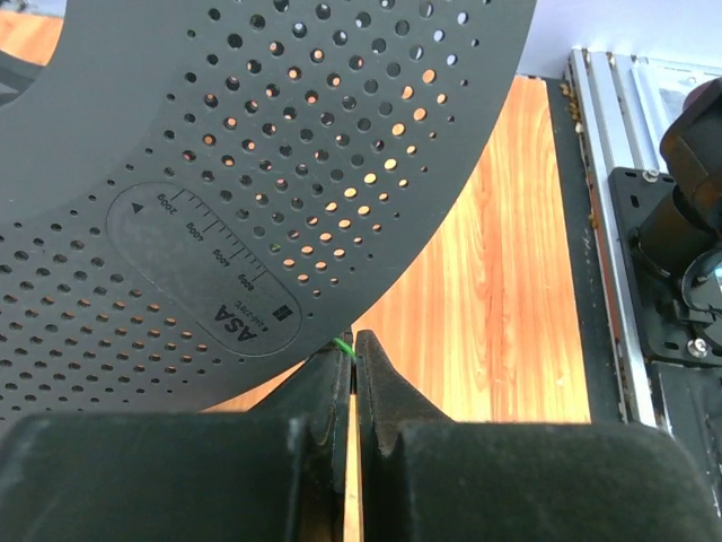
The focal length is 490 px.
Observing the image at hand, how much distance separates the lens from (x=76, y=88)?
77mm

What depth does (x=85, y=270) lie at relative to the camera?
0.093 m

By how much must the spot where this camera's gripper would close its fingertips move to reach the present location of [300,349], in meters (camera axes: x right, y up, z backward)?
(-0.011, 0.003, 0.045)

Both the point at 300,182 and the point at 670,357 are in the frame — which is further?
the point at 670,357

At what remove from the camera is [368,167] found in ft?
0.274

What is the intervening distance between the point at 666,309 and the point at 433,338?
0.611ft

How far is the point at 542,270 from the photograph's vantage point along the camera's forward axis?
1.324 feet

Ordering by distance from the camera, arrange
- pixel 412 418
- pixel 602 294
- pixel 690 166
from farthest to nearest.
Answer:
1. pixel 602 294
2. pixel 690 166
3. pixel 412 418

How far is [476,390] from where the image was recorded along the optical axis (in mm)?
341

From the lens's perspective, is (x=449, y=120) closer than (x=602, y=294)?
Yes

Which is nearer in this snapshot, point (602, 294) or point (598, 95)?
point (602, 294)

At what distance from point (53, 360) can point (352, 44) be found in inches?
3.50

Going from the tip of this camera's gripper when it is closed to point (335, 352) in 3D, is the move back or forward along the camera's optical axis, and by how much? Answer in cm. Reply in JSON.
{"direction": "back", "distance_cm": 3.5}

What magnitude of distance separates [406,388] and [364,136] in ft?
0.158

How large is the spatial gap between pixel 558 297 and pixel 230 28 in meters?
0.367

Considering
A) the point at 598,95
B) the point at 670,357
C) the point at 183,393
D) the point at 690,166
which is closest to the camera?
the point at 183,393

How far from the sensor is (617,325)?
38.5 cm

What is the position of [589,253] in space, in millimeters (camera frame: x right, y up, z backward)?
(201, 15, -428)

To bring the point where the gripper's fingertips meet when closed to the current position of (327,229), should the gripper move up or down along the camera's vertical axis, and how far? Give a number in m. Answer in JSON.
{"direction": "up", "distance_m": 0.028}

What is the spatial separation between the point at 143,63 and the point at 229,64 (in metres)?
0.013

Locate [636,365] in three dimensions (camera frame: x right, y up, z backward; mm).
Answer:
(207, -71, -363)

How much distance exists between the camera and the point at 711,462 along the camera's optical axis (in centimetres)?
32.2

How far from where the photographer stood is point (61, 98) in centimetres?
7.8

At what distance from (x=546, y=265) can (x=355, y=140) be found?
361mm

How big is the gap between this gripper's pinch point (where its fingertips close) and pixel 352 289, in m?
0.055

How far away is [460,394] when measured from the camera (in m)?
0.338

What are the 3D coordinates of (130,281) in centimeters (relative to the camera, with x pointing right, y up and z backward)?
(-4.5, -0.2, -9.4)
